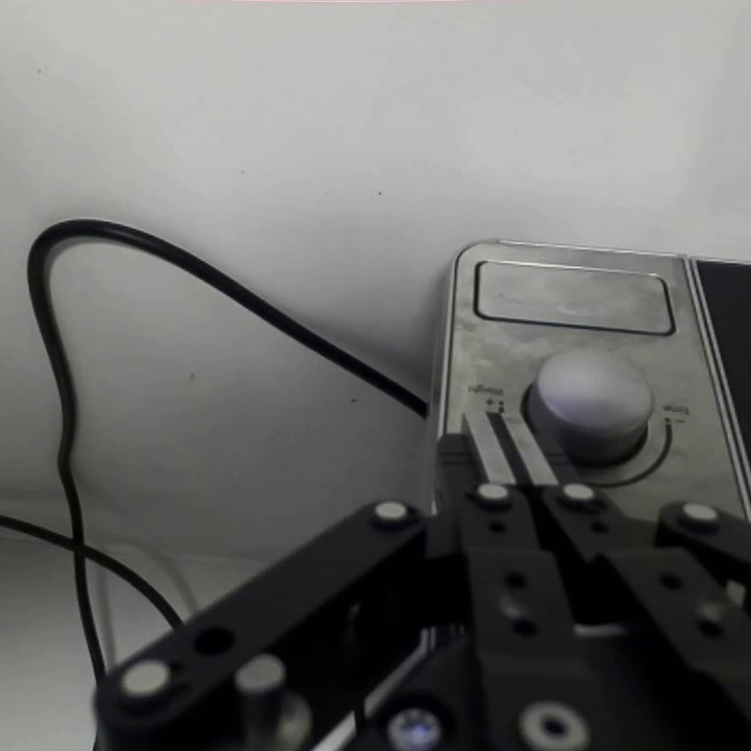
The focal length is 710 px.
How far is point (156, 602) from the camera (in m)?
0.460
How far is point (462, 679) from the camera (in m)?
0.082
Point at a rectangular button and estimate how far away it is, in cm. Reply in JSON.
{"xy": [574, 297], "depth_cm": 22.5}
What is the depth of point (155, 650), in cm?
8.8
